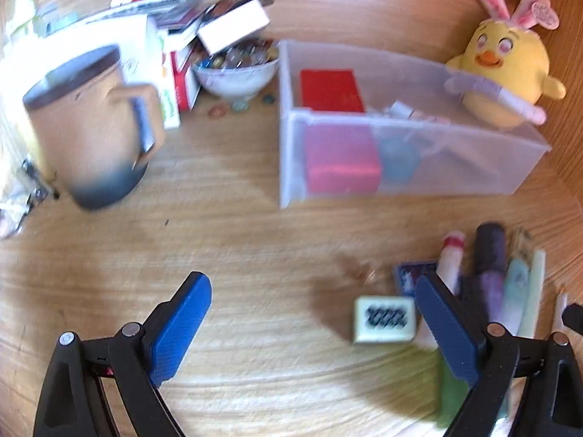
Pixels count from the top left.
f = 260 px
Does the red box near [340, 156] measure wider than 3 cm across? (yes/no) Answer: Yes.
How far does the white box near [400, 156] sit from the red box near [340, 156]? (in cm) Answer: 4.2 cm.
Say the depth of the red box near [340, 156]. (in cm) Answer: 16.3 cm.
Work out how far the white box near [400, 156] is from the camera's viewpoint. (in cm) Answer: 17.0 cm.
